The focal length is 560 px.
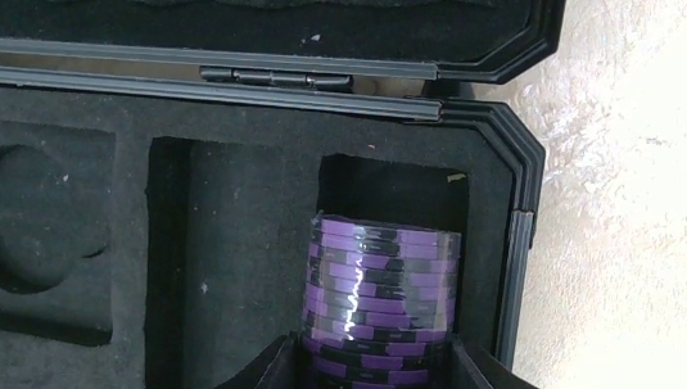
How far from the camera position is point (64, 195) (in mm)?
198

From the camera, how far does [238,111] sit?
15.7 cm

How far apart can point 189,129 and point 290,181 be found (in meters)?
0.033

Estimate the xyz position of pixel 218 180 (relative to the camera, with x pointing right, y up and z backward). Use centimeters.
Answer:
(-4.0, 0.4, -18.3)

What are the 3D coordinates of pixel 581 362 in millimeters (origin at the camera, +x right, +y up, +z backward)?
(84, -59, -189)

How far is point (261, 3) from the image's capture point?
0.151 metres

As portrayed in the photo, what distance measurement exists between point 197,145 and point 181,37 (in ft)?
0.121

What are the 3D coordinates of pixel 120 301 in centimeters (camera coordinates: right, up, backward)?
(-6.7, -3.2, -17.3)

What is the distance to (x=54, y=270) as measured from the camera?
0.642ft

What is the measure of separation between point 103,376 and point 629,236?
0.578 ft

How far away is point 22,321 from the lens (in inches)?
7.50

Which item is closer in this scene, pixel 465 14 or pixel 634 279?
pixel 465 14

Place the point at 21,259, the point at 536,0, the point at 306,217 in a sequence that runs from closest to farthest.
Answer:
1. the point at 536,0
2. the point at 306,217
3. the point at 21,259

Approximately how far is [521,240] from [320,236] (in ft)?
0.170

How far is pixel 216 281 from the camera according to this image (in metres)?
0.185

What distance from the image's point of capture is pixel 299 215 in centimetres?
15.7

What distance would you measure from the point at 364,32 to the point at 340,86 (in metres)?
0.015

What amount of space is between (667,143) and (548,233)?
0.156 feet

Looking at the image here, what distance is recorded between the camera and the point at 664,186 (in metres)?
0.175

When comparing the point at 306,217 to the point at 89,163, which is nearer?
the point at 306,217

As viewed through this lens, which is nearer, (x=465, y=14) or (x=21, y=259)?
(x=465, y=14)

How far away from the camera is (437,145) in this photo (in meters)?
0.143

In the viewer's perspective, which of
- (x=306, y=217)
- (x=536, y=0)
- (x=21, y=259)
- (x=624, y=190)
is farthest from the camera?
(x=21, y=259)
